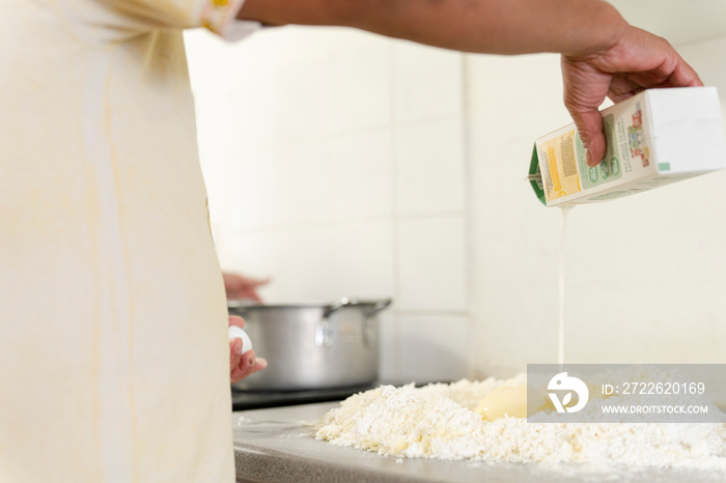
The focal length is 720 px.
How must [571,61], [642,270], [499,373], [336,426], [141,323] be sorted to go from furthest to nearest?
[499,373] → [642,270] → [336,426] → [571,61] → [141,323]

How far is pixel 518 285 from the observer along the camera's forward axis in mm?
1215

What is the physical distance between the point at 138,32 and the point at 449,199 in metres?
0.90

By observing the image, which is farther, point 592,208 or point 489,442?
point 592,208

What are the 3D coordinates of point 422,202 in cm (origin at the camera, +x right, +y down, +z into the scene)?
(11, -7, 138)

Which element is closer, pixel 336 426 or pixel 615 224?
pixel 336 426

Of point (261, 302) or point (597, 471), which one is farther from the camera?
point (261, 302)

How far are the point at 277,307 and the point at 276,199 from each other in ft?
1.74

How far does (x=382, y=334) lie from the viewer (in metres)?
1.46

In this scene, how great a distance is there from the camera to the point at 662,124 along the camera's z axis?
577 mm

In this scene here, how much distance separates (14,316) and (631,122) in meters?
0.50

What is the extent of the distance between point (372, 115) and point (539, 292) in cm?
53

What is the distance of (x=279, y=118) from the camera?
1679 mm

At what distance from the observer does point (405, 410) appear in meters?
0.72

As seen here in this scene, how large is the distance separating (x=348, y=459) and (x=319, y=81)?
1115mm

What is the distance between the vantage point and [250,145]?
5.74ft

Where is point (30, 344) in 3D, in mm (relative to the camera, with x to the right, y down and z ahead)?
(-224, 69, 483)

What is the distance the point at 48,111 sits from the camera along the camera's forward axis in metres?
0.49

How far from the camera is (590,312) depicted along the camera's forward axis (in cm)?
110

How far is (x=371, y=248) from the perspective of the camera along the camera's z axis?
1.47m

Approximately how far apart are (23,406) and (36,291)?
8 centimetres

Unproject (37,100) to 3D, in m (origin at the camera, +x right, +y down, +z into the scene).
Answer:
(-0.22, -0.10, 0.49)

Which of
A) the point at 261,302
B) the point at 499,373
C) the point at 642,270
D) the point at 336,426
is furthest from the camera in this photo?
the point at 261,302
